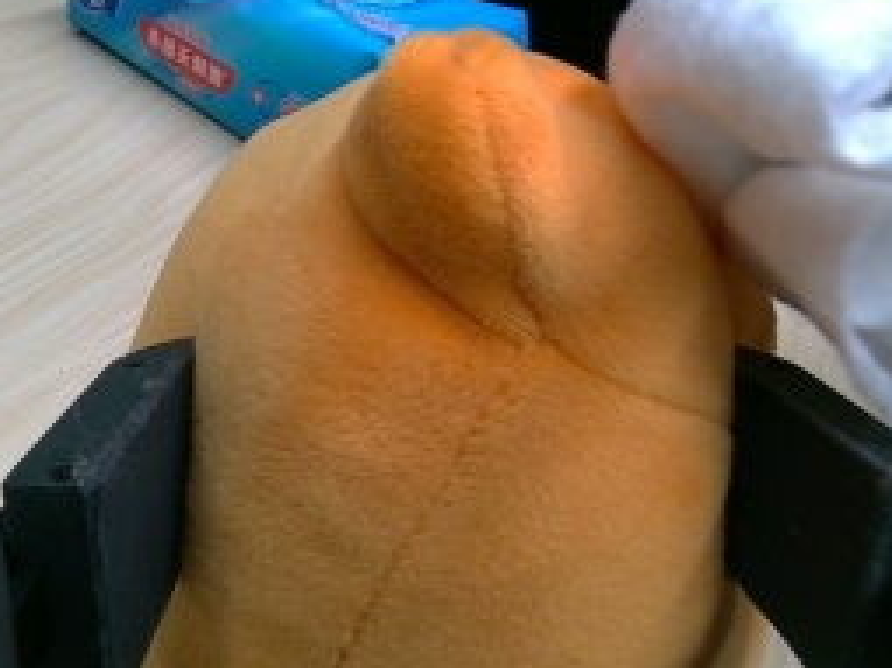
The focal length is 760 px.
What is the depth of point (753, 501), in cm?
8.0
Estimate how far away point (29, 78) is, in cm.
33.0
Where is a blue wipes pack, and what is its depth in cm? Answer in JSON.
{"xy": [257, 12], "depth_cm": 29.3}
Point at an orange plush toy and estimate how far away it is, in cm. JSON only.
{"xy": [452, 288], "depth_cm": 7.2}
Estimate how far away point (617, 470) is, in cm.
7.3
